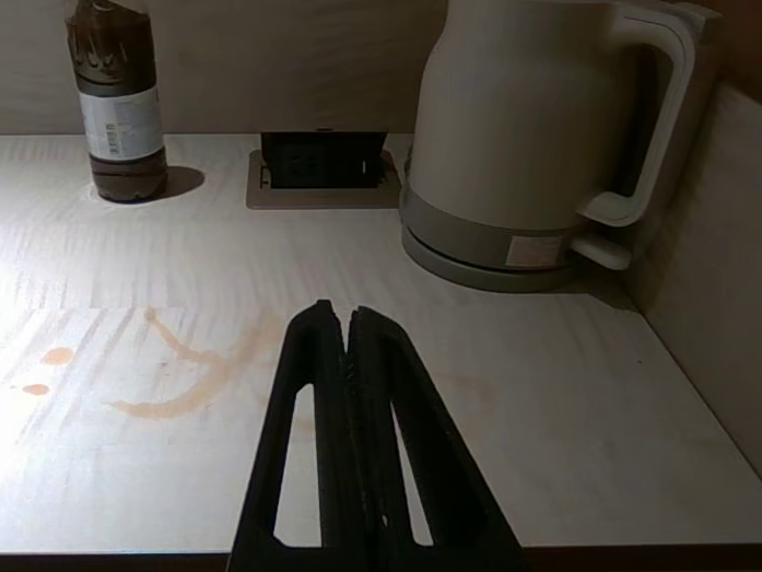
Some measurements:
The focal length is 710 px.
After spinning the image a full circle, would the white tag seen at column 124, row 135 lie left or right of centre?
Left.

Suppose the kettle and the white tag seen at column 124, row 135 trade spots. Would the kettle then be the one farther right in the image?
No.

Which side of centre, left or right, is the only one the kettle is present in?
Right.

